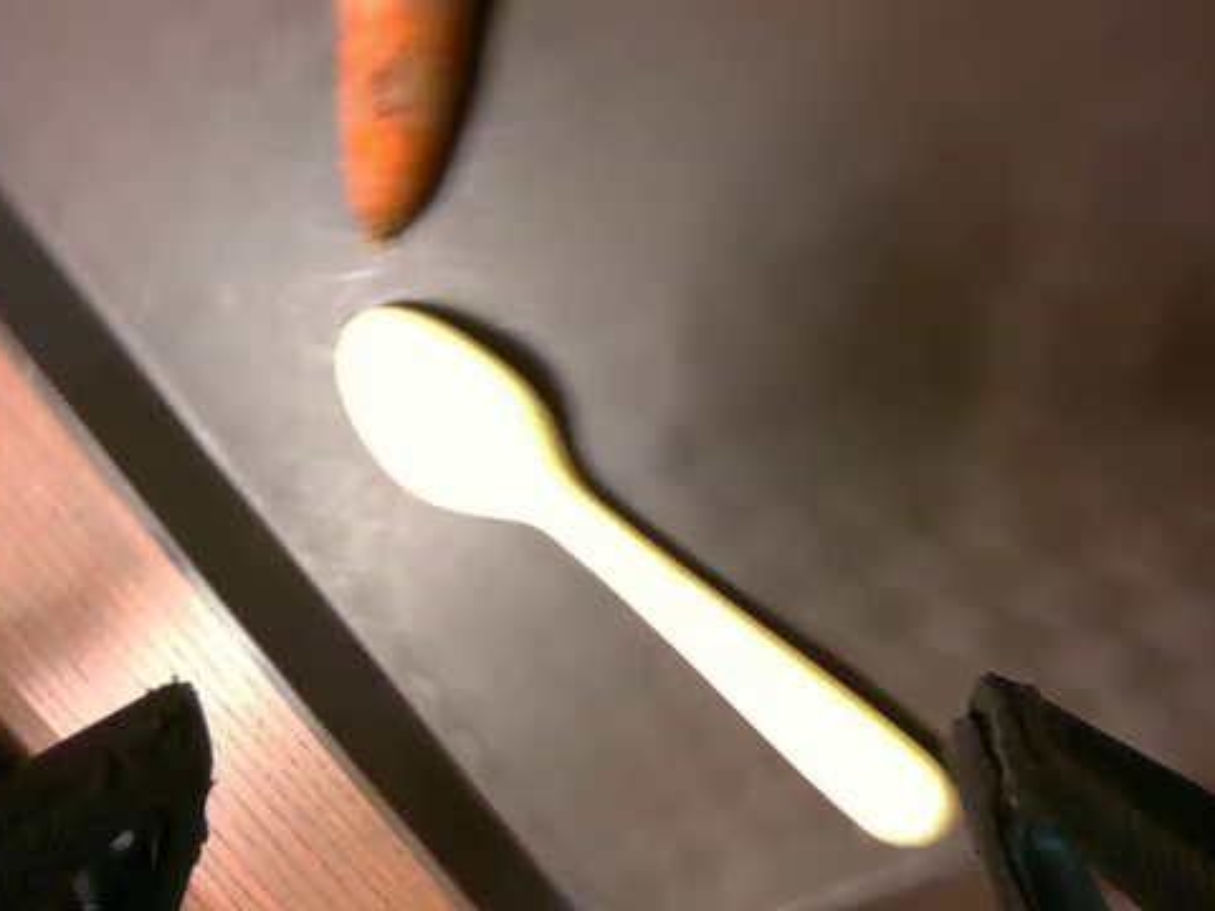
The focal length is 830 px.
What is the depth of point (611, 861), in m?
0.201
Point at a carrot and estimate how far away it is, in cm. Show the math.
Position in the image: (391, 61)
Edge pixels: (340, 120), (451, 120)
Size in pixels = 451 - 340 = 111 px
Actual size ≈ 1.9 cm
Distance = focal length * actual size / size in pixels = 830 * 1.9 / 111 = 14.2 cm
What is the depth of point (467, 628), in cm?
18.9
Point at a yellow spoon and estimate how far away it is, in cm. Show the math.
Position in the image: (449, 413)
Edge pixels: (343, 334), (945, 826)
Size in pixels = sqrt((945 - 343)^2 + (826 - 334)^2) = 777 px
Actual size ≈ 16.5 cm
Distance = focal length * actual size / size in pixels = 830 * 16.5 / 777 = 17.6 cm
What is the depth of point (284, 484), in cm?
18.8
